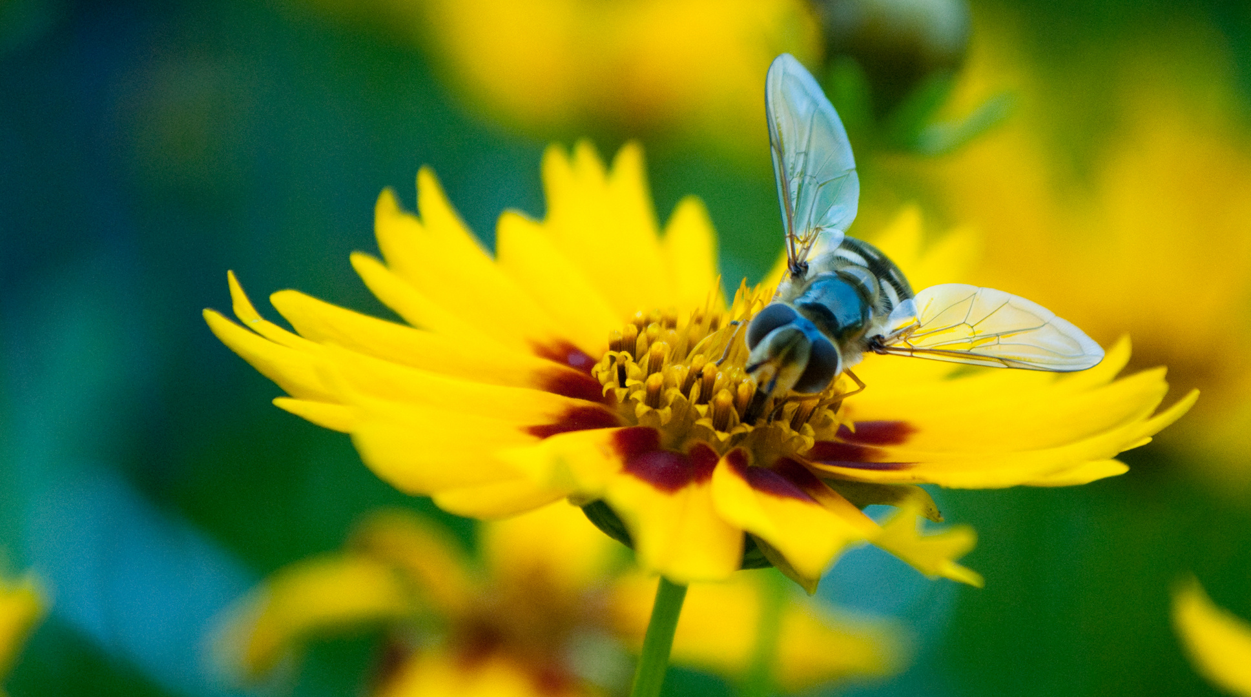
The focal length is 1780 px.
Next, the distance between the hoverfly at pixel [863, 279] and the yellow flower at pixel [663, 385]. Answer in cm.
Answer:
1.2 centimeters.
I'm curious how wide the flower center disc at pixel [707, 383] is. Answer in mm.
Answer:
12 millimeters.
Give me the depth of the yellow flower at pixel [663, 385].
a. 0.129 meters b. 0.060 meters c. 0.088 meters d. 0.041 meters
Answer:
c
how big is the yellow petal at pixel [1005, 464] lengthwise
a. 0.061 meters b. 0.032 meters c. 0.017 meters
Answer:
c
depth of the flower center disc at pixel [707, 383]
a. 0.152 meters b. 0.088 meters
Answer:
b
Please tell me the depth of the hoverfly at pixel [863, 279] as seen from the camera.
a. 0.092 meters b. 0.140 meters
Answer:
a
